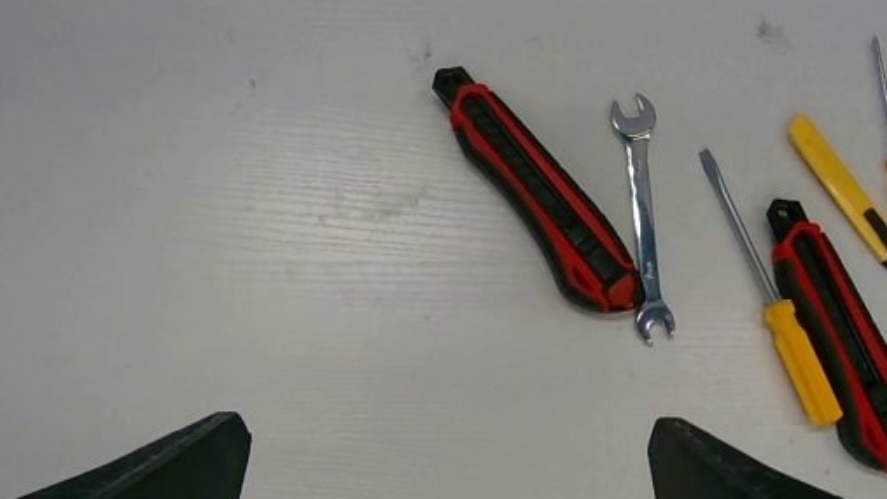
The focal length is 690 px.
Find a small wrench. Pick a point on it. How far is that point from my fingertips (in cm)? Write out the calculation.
Where the fingertips would meet: at (446, 430), depth ≈ 14.9 cm
Small wrench: at (641, 219), depth ≈ 36.8 cm
Ahead = object depth - fingertip depth = 36.8 - 14.9 = 21.9 cm
Right of the fingertips ≈ 9.6 cm
Down from the fingertips ≈ -8.8 cm
Distance = √(ahead² + right² + down²) = √(21.9² + 9.6² + (-8.8)²) = 25.5 cm
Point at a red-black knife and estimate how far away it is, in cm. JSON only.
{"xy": [536, 191], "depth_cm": 34.9}
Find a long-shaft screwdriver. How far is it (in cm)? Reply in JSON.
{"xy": [768, 316], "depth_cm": 36.0}
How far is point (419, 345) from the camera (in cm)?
35.9
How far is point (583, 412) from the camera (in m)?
0.36
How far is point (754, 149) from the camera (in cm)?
37.4
